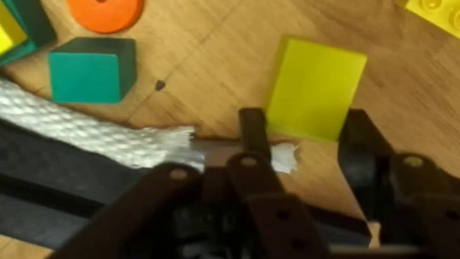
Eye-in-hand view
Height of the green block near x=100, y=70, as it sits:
3.5 cm.
